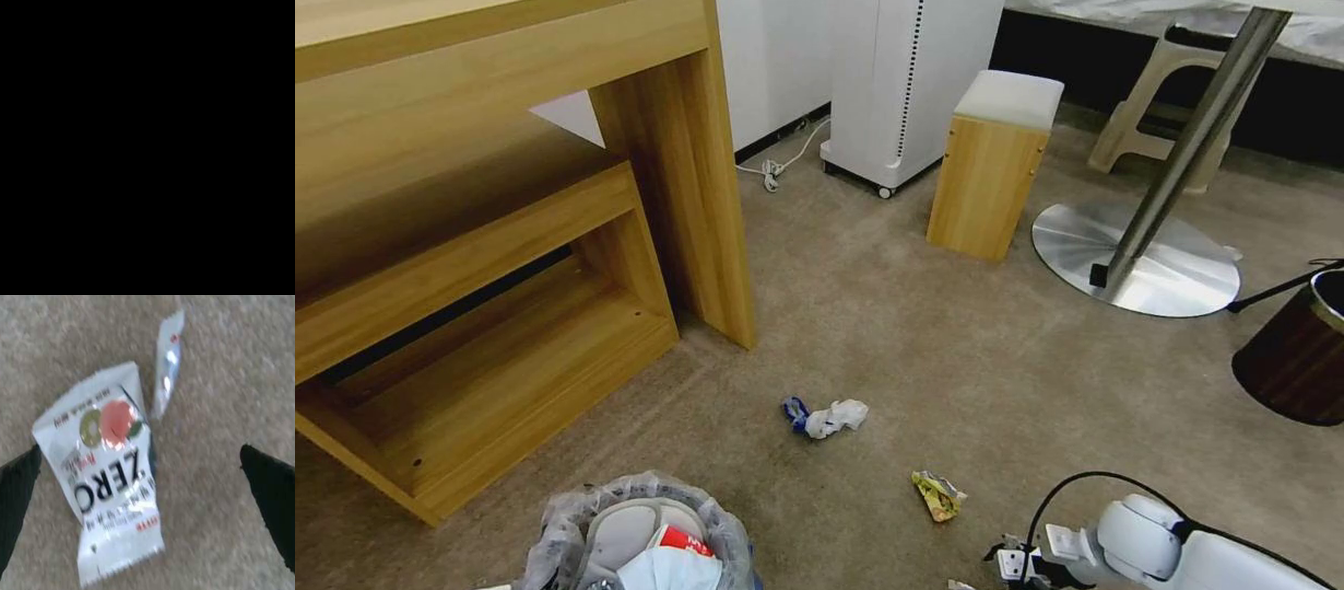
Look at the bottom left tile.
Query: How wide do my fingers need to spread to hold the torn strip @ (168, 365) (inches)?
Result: 0.5 inches
